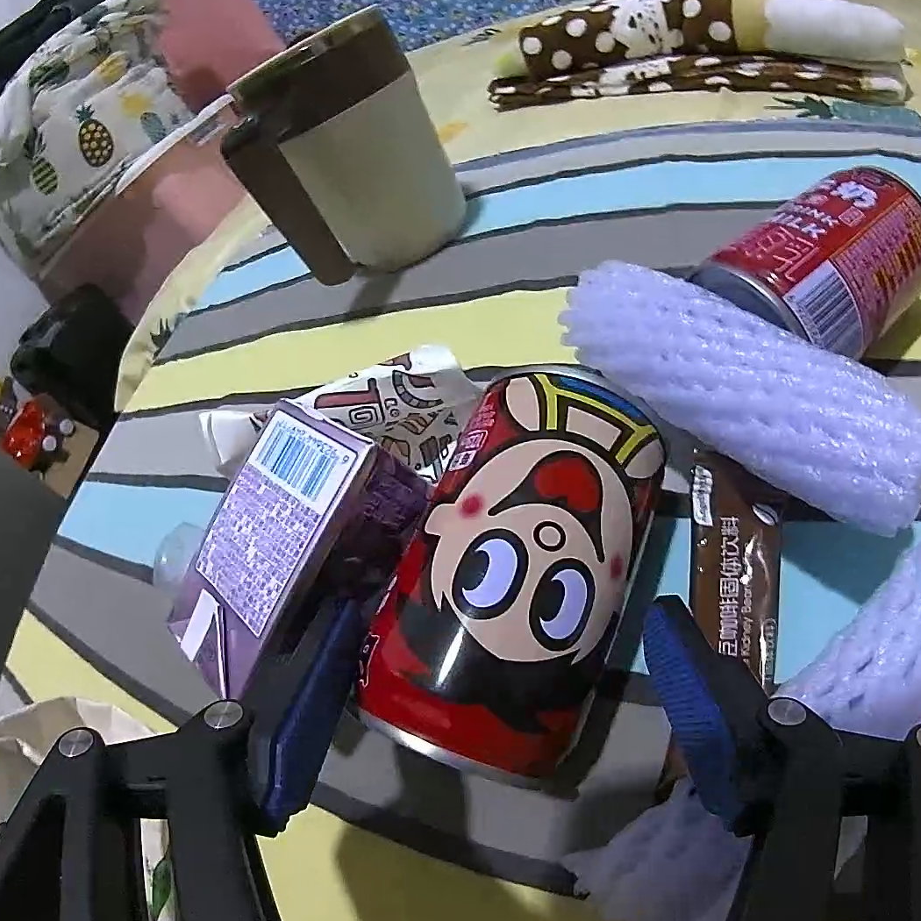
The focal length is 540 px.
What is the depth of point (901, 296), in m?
0.12
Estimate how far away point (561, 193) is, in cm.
25.9
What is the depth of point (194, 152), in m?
0.79
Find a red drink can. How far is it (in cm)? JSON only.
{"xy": [499, 612], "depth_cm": 9.5}
